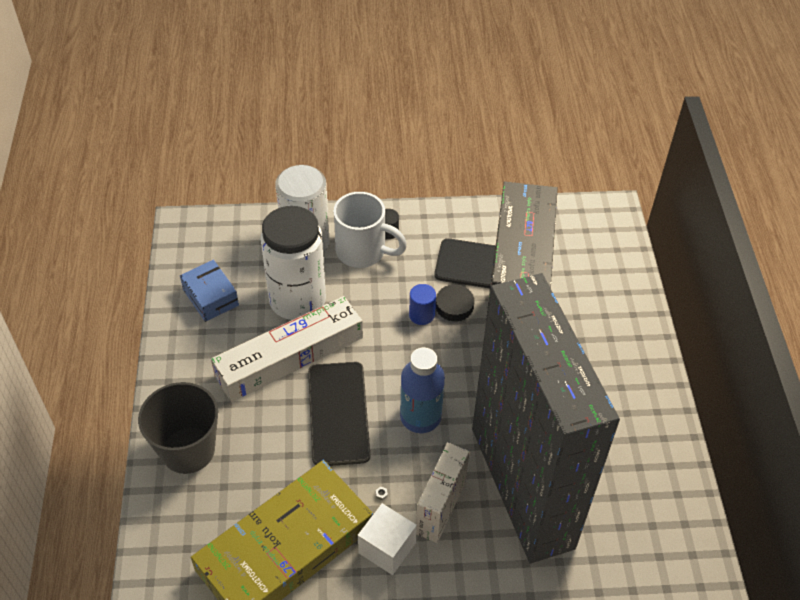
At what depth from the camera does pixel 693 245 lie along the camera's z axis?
1397 millimetres

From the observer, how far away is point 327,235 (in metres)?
1.433

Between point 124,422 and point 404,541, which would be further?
point 124,422

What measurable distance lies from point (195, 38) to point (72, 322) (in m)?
0.918

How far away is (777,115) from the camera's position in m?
2.529

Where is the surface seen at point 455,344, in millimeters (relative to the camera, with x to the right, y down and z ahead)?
(72, 58, 1356)

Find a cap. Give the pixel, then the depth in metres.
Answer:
(454,302), 1.379 metres

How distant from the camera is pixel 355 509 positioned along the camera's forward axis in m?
1.168

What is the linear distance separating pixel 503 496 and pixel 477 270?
341mm

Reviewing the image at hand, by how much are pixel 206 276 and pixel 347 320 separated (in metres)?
0.202

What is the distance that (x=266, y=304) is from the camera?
4.566ft

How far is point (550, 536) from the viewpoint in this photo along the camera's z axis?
3.699 ft

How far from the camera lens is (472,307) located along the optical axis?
4.525ft

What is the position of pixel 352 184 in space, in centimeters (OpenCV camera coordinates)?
(-10.7, -26.1, 236.7)

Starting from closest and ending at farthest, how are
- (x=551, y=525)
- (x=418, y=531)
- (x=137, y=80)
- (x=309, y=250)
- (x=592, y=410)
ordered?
(x=592, y=410), (x=551, y=525), (x=418, y=531), (x=309, y=250), (x=137, y=80)

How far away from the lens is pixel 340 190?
2355 mm

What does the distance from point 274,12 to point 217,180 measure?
0.621 m
